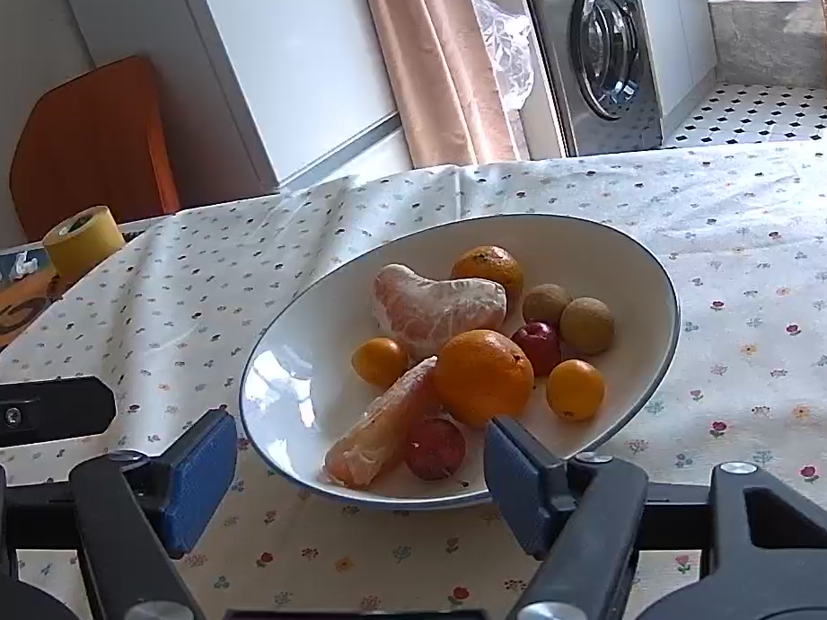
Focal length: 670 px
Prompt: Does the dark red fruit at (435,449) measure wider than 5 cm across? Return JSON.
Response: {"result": false}

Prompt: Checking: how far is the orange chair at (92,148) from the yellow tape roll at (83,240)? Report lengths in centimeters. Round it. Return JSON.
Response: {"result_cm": 70}

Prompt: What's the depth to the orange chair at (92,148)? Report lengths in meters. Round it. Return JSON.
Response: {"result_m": 1.25}

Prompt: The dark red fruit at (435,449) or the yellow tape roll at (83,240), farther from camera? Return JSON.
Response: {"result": "yellow tape roll"}

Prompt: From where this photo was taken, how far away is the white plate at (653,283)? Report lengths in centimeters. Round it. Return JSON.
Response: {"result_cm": 29}

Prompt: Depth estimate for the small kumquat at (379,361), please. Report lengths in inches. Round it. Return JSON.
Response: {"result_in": 13}

